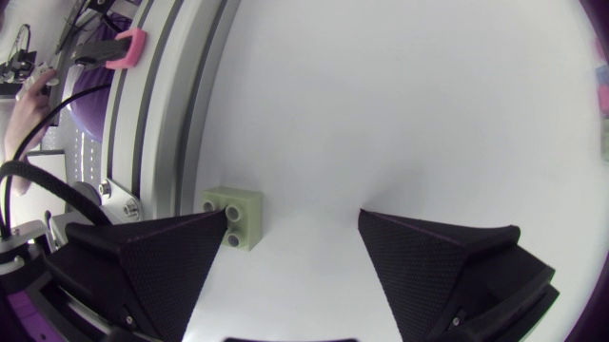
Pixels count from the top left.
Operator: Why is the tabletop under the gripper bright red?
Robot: It isn't red; the tabletop is white.
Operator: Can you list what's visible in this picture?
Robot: Gripper fingers, toy brick, white table, metal rail, cables, a hand
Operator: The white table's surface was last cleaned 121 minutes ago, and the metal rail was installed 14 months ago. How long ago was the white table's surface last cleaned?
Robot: The white table's surface was last cleaned 121 minutes ago.
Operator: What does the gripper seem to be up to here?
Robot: Probably picking up or moving a toy brick
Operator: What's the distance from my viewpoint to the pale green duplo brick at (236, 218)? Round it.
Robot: 4 in
